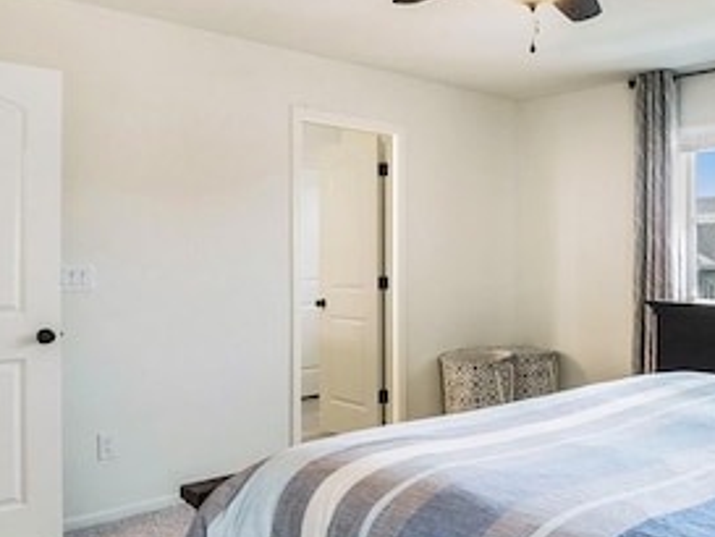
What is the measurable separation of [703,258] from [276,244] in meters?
2.73

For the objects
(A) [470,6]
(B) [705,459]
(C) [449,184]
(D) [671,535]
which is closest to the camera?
(D) [671,535]

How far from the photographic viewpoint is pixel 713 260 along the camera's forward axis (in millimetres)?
4504

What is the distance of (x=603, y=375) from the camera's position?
4978 mm

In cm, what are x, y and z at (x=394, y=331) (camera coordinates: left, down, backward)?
(-28, 42, -501)

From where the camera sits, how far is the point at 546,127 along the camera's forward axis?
5.38 m

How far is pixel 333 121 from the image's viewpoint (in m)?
4.63

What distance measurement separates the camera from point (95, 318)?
12.8 ft

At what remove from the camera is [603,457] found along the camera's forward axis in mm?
1709

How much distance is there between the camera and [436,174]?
5166mm

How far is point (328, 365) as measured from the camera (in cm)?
561

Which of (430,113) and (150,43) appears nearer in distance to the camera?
(150,43)

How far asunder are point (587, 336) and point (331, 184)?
85.5 inches

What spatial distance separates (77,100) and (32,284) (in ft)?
3.03

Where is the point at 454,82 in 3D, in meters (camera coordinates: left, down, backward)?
(-0.70, -1.30, -5.10)

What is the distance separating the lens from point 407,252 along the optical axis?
5.03 meters

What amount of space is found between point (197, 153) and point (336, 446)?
103 inches

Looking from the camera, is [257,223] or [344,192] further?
[344,192]

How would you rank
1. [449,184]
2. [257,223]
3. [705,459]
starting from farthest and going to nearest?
[449,184] > [257,223] > [705,459]

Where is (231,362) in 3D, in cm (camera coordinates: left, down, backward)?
(64, 51, -430)

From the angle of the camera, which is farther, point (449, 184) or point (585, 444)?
point (449, 184)

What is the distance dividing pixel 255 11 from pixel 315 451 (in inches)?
103

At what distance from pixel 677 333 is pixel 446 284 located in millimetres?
1750
